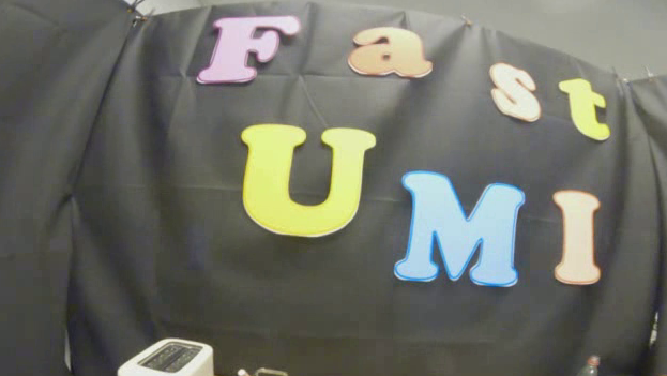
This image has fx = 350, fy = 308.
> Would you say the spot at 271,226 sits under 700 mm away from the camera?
No
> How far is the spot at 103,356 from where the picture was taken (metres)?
0.759 m
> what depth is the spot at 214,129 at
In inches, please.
36.9 in
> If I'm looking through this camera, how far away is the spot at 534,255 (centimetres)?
89.3 cm
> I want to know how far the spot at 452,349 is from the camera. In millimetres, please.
827 mm
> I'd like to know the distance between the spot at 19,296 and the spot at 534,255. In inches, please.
57.7 in
